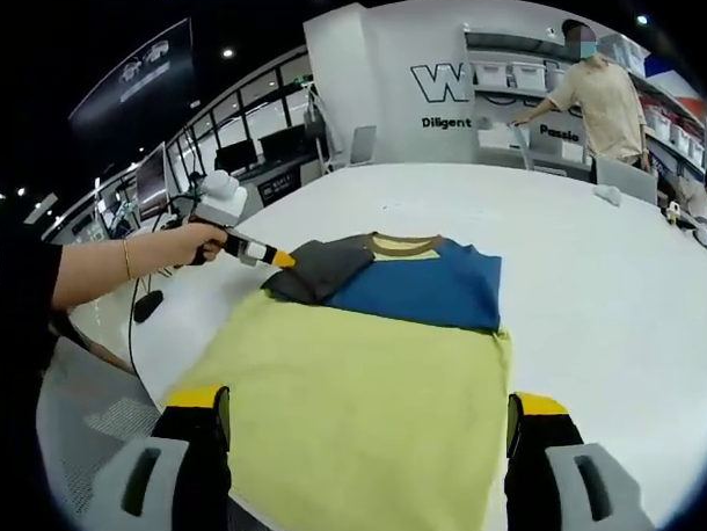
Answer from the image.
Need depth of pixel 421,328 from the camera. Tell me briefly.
About 249mm from the camera.

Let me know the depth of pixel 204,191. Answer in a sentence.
That's 286mm.

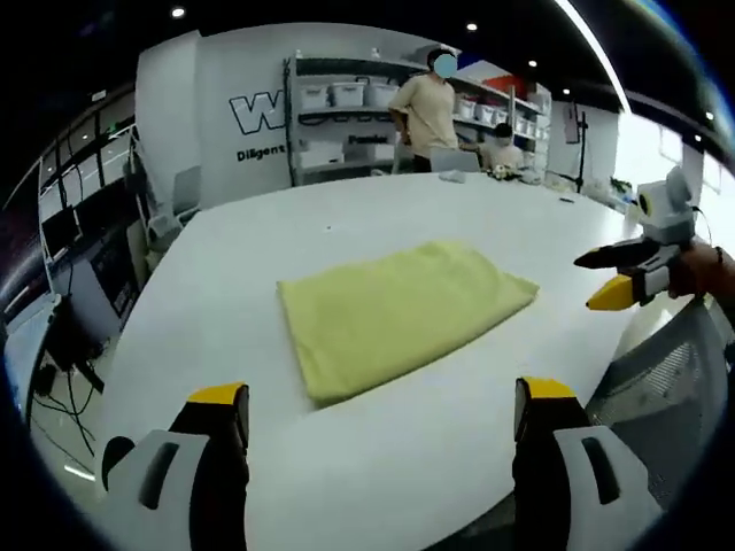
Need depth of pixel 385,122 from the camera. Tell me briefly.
About 2626mm from the camera.

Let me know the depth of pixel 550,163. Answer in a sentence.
That's 3429mm.

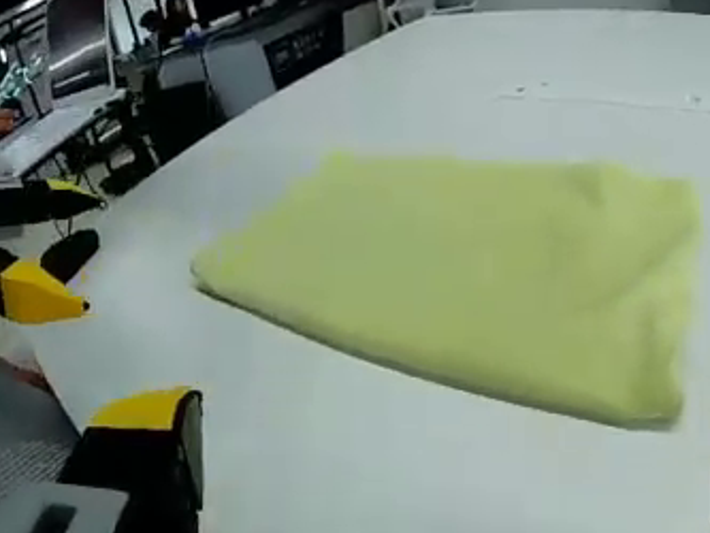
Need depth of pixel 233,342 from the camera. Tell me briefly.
About 311mm from the camera.

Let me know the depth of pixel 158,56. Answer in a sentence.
That's 2516mm.

